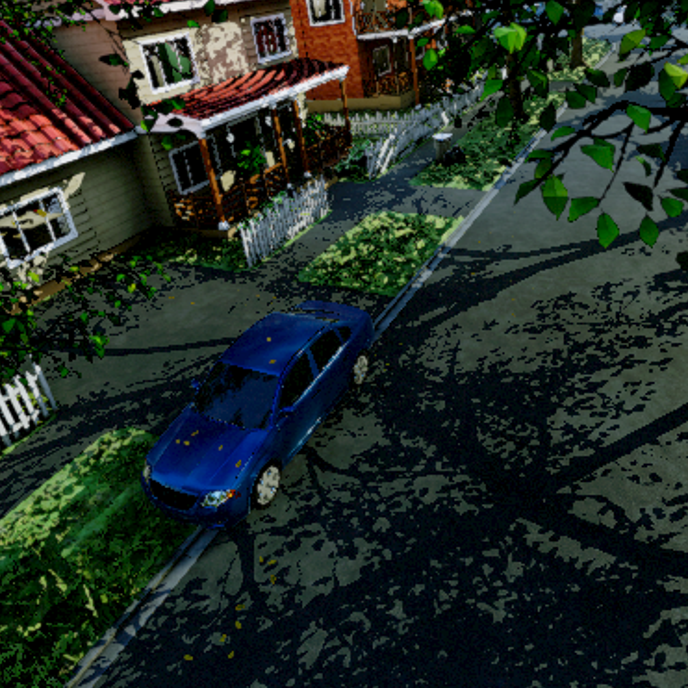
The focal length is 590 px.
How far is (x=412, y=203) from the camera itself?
17441 millimetres

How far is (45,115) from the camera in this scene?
47.6ft

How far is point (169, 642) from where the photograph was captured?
23.2 feet

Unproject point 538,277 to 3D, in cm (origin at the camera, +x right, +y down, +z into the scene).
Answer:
(420, -149, 1268)

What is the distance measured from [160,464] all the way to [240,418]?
1.19m

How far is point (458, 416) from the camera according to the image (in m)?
9.39

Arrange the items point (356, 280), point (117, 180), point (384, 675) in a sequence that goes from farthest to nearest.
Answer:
1. point (117, 180)
2. point (356, 280)
3. point (384, 675)

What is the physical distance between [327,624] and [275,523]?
5.29ft

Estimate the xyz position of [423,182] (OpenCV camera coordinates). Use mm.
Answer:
(2623, -5348, 18918)

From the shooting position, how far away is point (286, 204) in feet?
56.9

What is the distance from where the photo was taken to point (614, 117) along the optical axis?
74.2 feet

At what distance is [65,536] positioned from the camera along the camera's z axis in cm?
846

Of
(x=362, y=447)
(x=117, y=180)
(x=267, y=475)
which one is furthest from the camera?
(x=117, y=180)

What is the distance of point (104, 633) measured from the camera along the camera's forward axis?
23.7 feet

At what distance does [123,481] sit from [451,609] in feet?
16.8

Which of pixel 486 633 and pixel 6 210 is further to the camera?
pixel 6 210

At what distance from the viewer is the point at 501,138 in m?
22.3

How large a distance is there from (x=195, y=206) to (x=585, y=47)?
35.5 metres

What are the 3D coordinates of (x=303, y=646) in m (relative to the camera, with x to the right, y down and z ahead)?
(-0.43, 3.14, 6.78)

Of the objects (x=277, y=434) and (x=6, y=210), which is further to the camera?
(x=6, y=210)

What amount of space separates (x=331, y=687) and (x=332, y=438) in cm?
360

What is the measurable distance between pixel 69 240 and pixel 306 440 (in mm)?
9984

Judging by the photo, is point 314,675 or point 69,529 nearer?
point 314,675
